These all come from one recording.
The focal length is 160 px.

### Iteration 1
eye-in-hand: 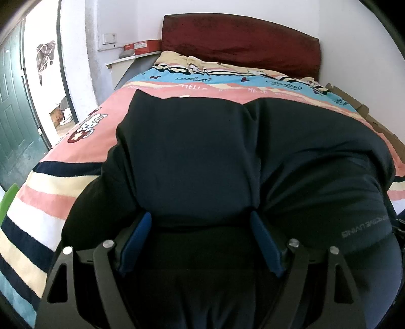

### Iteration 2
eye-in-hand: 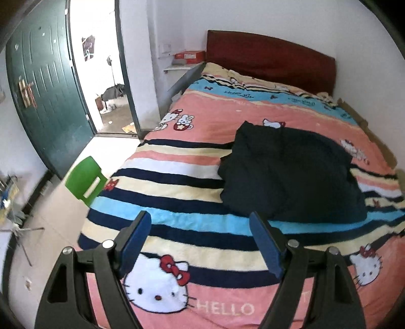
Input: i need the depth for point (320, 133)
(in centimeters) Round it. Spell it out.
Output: sixty-five centimetres
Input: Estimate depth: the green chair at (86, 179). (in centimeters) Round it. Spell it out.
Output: sixty-seven centimetres
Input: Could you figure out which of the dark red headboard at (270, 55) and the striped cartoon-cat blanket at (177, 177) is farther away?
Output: the dark red headboard
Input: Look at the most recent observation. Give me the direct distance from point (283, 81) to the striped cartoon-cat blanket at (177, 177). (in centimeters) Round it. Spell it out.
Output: one hundred fifty-one centimetres
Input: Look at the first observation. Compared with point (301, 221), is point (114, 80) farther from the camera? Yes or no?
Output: yes
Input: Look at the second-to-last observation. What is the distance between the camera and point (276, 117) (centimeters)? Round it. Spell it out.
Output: twelve centimetres
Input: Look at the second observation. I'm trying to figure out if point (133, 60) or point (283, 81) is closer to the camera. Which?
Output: point (133, 60)
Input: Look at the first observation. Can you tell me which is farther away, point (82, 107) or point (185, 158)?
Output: point (82, 107)
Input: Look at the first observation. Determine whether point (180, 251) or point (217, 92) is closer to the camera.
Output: point (180, 251)
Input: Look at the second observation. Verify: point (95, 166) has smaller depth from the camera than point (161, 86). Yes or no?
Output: yes
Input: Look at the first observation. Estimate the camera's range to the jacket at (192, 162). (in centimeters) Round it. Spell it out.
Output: eleven centimetres
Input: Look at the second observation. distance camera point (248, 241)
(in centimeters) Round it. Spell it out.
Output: twenty-nine centimetres
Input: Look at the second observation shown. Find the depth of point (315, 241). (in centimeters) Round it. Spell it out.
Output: twenty-five centimetres
